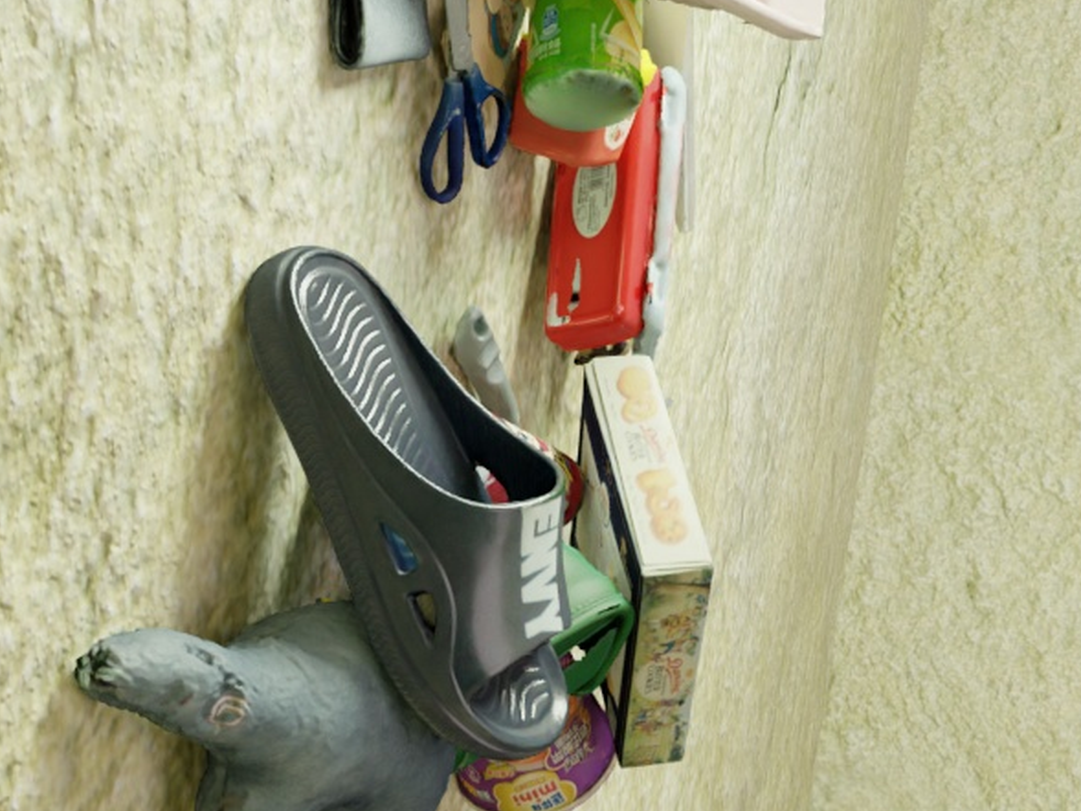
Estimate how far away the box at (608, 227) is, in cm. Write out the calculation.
Opposite edges: (664, 69), (634, 351)
Actual size: about 19.3 cm
Size in pixels = sqrt((664 - 634)^2 + (351 - 69)^2) = 284 px
Focal length: about 1680 px
Distance from the camera = focal length * actual size / size in pixels = 1680 * 19.3 / 284 = 114.2 cm
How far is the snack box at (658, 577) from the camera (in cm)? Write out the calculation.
Opposite edges: (596, 356), (679, 760)
Actual size: about 25.3 cm
Size in pixels = sqrt((679 - 596)^2 + (760 - 356)^2) = 412 px
Distance from the camera = focal length * actual size / size in pixels = 1680 * 25.3 / 412 = 103.2 cm
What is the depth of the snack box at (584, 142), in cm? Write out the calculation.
Opposite edges: (511, 128), (657, 82)
Actual size: about 9.8 cm
Size in pixels = sqrt((657 - 511)^2 + (128 - 82)^2) = 153 px
Distance from the camera = focal length * actual size / size in pixels = 1680 * 9.8 / 153 = 107.6 cm
